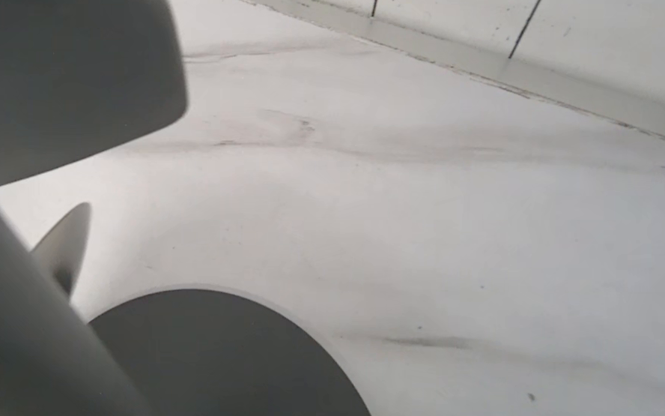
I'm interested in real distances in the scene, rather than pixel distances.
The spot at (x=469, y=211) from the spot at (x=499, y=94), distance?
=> approximately 68 millimeters
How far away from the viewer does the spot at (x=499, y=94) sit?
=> approximately 279 millimeters
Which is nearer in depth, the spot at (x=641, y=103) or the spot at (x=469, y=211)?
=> the spot at (x=469, y=211)
